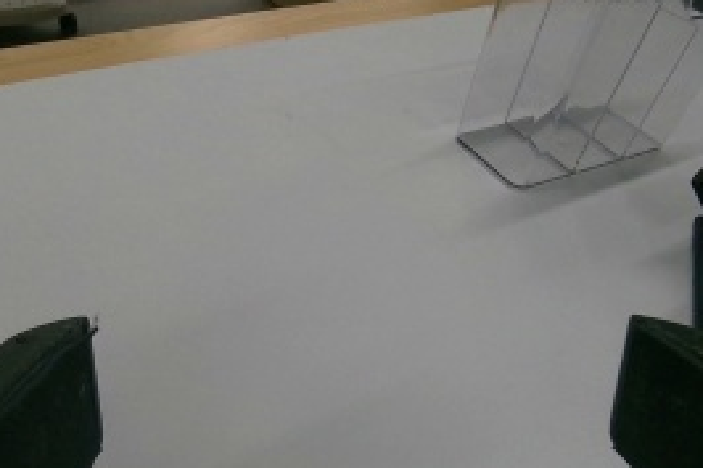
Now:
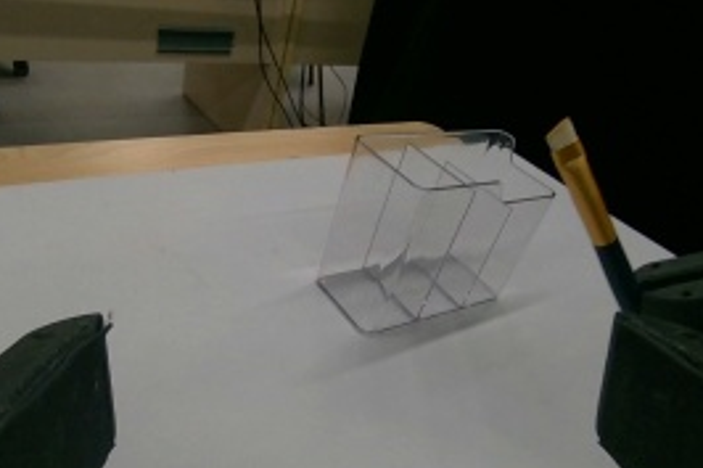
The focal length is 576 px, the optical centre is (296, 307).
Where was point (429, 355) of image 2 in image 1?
[589, 209]
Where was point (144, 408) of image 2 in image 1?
[295, 267]
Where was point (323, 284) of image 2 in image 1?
[464, 141]
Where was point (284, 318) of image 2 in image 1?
[425, 178]
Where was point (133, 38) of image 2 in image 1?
out of view
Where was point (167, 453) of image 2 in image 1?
[326, 309]
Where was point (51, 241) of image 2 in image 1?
[176, 115]
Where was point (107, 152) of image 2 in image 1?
[212, 29]
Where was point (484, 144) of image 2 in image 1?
out of view
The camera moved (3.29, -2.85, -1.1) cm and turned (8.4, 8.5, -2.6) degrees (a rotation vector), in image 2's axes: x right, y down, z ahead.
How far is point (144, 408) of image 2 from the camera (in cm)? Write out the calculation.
In image 1: (295, 267)
Lens distortion: small
Corrected for the turn = (295, 267) rotated by (-8.4, -8.5, 2.6) degrees = (209, 350)
Parallax in x = 209 - 144 = 65 px
Pixels from centre = 209 - 296 = -87 px
Depth = (focal length · move right - pixels from centre · move ahead) / parallax = (576 · 3.29 - (-87) · (-1.1)) / 65 = (1895.04 - 95.7) / 65 = 1799.34 / 65 = 27.7 cm
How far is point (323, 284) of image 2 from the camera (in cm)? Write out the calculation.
In image 1: (464, 141)
Lens distortion: small
Corrected for the turn = (464, 141) rotated by (-8.4, -8.5, 2.6) degrees = (376, 239)
Parallax in x = 376 - 323 = 53 px
Pixels from centre = 376 - 296 = 80 px
Depth = (focal length · move right - pixels from centre · move ahead) / parallax = (576 · 3.29 - 80 · (-1.1)) / 53 = (1895.04 - (-88)) / 53 = 1983.04 / 53 = 37.4 cm
